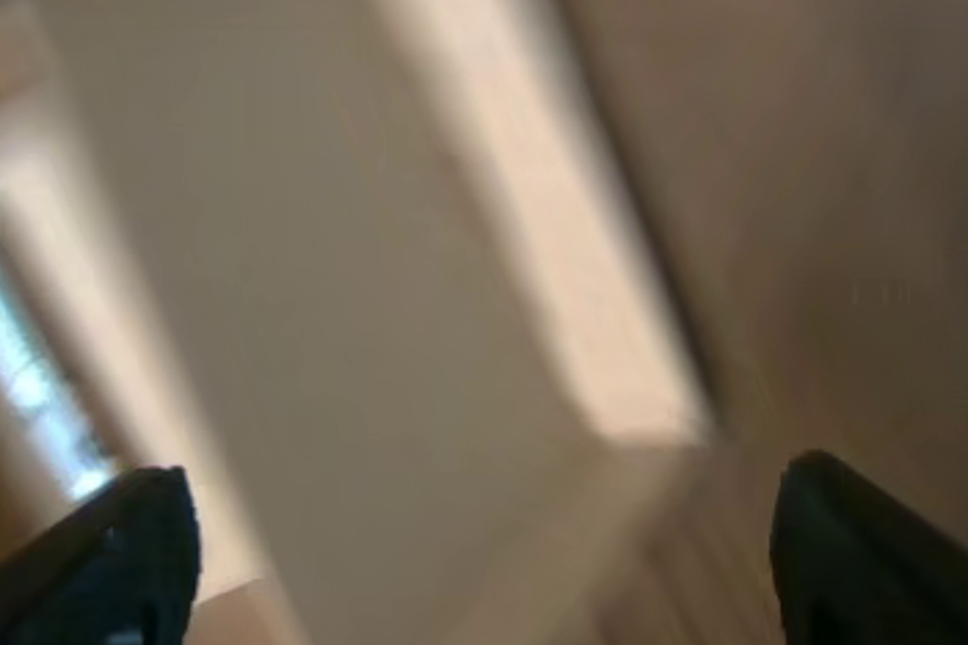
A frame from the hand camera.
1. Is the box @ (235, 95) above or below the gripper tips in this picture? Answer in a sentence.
The box @ (235, 95) appears above the gripper tips in the picture.
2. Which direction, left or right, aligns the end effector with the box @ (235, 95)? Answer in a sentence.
Aligning the TCP with the box @ (235, 95) requires a shift to the left.
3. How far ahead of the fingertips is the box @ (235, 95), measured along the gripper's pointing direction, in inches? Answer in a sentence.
Along the gripper's pointing direction, the box @ (235, 95) lies ahead of the fingertips by 6.3 in.
